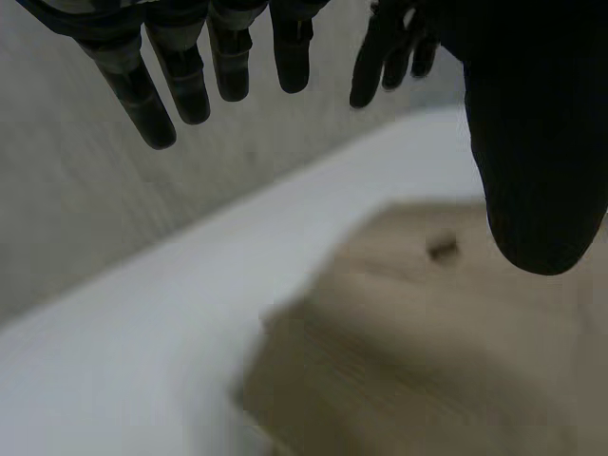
3D distance between point (76, 322) and point (103, 270): 15.8cm
range point (168, 321) to point (265, 240): 17.8cm
sensor-to-point (103, 270) distance: 63.9cm
depth of point (76, 322): 49.6cm
